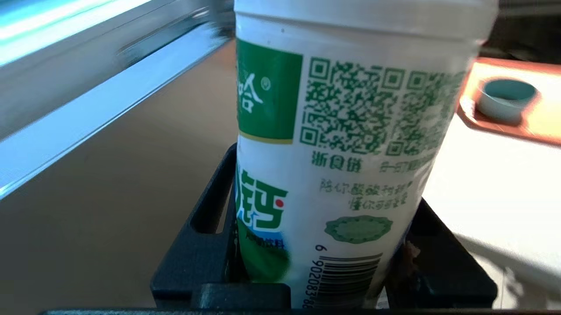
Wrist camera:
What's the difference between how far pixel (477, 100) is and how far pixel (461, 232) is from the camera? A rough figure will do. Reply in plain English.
The offset in depth of pixel (477, 100) relative to pixel (461, 232) is 20 centimetres.
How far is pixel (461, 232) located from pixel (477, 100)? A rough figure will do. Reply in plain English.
The distance separating pixel (461, 232) and pixel (477, 100) is roughly 36 centimetres.
